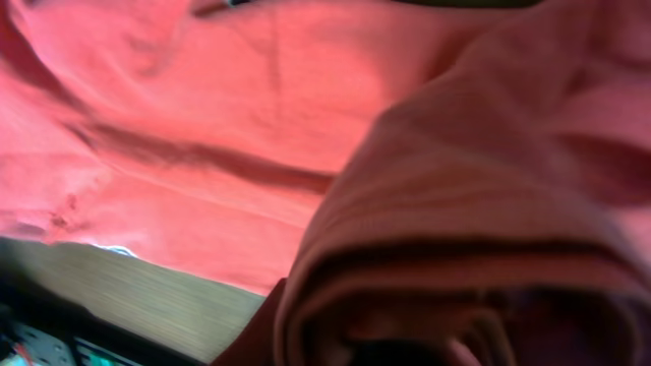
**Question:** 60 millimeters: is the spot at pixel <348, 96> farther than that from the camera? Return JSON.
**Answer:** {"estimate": true}

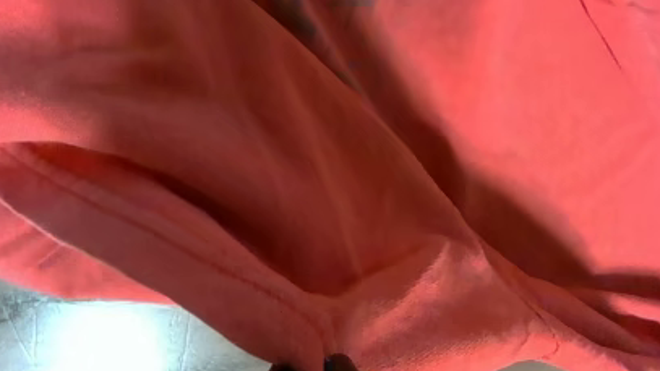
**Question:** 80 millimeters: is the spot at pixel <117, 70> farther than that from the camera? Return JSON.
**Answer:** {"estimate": true}

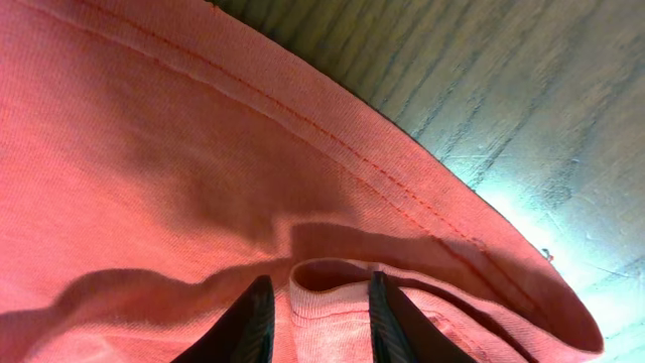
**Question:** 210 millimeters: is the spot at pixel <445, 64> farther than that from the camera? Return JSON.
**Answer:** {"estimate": false}

